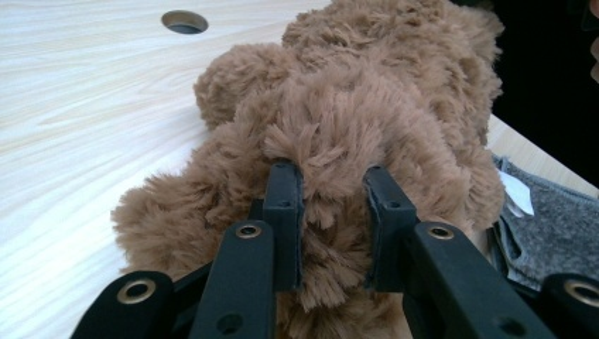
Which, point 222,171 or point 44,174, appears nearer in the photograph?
point 222,171

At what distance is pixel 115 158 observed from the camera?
22.0cm

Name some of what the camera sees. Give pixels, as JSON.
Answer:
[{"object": "bear", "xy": [368, 120]}, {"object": "white tag", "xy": [519, 194]}]

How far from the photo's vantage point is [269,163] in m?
0.110

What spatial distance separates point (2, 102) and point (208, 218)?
223 mm

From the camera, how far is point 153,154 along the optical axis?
23.1 centimetres

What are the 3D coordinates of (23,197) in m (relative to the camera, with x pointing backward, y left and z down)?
(-0.189, 0.171, 0.017)

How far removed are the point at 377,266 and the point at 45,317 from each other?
17.6 cm

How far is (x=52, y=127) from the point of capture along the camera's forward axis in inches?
8.76

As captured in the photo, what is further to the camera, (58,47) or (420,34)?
(58,47)

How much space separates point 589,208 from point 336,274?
1.146ft

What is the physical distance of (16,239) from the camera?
0.174 metres

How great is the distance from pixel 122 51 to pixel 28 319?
23.4cm

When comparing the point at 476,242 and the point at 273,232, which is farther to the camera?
the point at 476,242

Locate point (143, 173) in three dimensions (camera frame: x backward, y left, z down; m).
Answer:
(-0.220, 0.112, 0.002)

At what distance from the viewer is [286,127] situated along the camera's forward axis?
0.338ft

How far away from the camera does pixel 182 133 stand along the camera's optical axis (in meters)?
0.249

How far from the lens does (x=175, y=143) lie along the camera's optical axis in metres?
0.242
